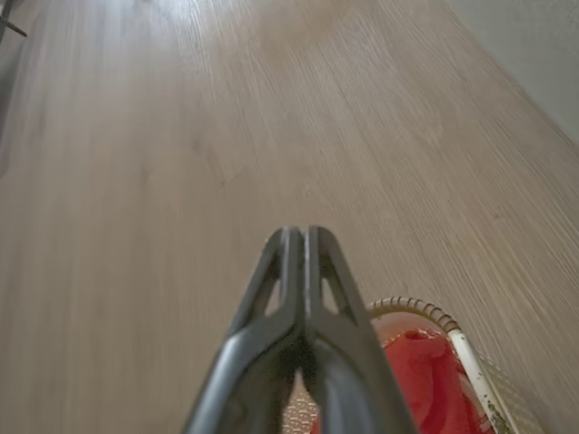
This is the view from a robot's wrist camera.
Find the distance between point (61, 365) and the camera. 42.7 inches
Which is the more faraway one, point (65, 185) or point (87, 280)? point (65, 185)
How far back from the lens is point (35, 341)? 47.7 inches
